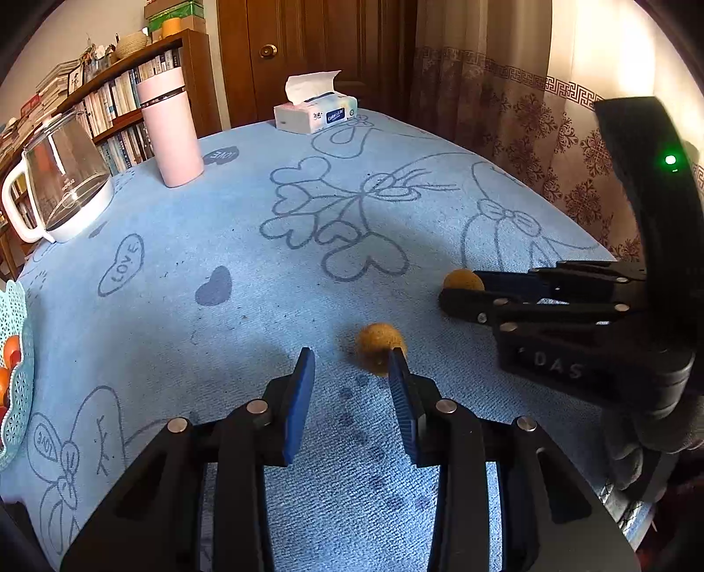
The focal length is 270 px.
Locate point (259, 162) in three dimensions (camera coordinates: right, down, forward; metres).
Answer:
(-0.116, -0.163, 0.312)

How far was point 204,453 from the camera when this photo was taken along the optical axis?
2.43 inches

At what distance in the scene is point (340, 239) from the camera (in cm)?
21.1

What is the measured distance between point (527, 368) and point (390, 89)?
1.266 m

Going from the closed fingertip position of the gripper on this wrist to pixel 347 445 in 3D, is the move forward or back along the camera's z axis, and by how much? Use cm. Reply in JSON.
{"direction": "back", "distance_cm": 2.0}

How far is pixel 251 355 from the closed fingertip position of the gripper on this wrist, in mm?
57

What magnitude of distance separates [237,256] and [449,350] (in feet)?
0.545

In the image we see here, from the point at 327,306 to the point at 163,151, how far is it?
0.302m

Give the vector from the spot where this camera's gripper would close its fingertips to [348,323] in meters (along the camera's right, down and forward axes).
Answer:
(0.000, -0.014, 0.029)

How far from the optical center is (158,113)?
0.691 feet

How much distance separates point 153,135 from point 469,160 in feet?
1.401

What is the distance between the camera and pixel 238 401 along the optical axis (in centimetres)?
12.5

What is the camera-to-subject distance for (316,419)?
0.122 m

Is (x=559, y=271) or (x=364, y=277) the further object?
(x=364, y=277)

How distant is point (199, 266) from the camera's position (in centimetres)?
19.2

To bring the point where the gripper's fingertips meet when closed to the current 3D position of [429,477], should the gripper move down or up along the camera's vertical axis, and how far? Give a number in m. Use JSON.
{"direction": "down", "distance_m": 0.051}

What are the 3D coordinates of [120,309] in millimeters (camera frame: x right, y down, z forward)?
(-185, 17, 161)

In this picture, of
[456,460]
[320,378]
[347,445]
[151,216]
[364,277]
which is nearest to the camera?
[456,460]

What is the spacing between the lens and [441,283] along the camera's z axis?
7.10 inches

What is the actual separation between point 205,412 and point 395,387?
0.100 metres

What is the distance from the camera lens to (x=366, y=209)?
0.777 feet

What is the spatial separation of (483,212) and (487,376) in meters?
0.179

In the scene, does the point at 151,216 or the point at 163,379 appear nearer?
the point at 163,379

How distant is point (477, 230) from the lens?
22.2 centimetres

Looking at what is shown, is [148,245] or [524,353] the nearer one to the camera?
[524,353]

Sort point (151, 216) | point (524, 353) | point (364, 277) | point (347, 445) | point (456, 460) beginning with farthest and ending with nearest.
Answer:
point (151, 216)
point (364, 277)
point (347, 445)
point (524, 353)
point (456, 460)

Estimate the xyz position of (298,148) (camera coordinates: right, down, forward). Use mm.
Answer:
(-71, -196, 339)
